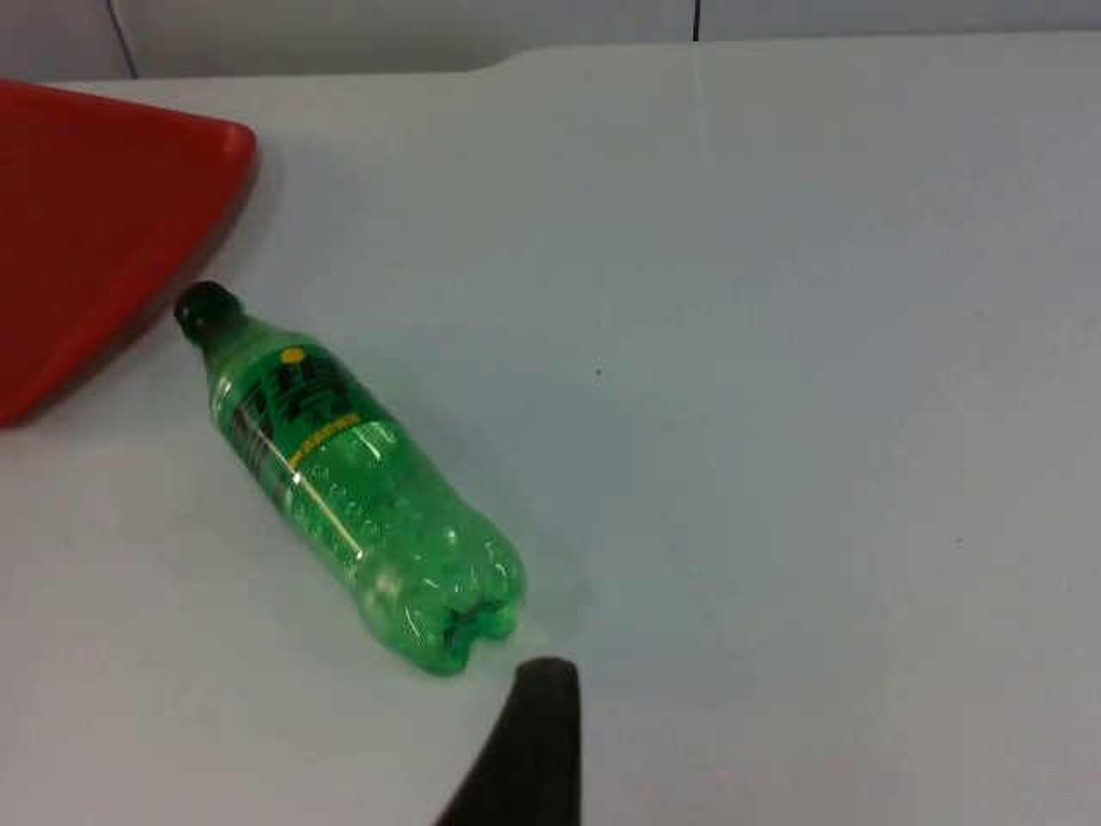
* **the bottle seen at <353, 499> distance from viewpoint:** 43cm
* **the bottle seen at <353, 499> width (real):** 6cm
